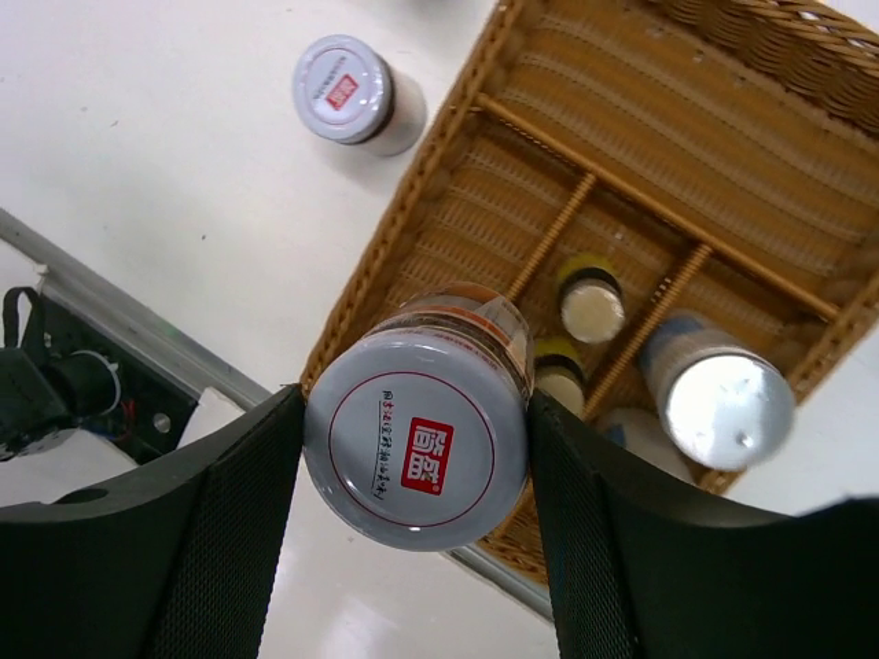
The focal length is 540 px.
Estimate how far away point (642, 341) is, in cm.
35.3
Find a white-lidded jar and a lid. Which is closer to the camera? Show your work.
White-lidded jar: pixel (355, 102), depth ≈ 32.8 cm
Lid: pixel (416, 442), depth ≈ 13.9 cm
Depths: 13.9 < 32.8
Closer: lid
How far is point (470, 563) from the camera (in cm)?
48.8
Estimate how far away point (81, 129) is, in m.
0.487
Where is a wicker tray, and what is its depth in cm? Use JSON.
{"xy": [691, 140], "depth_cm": 36.7}
